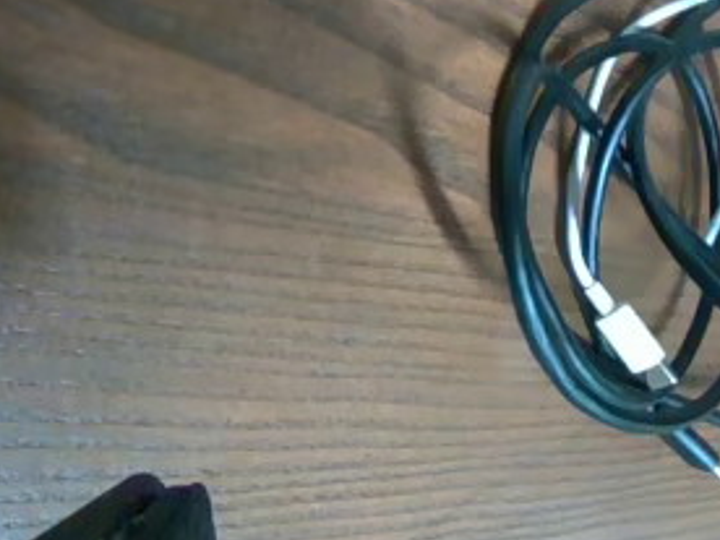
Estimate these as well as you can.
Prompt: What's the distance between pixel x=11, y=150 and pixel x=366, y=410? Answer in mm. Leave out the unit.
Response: 83

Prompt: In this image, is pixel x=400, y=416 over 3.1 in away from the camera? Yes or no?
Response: yes

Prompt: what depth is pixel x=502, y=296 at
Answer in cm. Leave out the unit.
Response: 19.7

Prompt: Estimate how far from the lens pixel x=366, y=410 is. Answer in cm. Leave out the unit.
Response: 17.8

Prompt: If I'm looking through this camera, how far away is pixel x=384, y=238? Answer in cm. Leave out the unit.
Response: 17.6

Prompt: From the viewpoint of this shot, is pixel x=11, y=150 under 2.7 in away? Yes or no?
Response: no

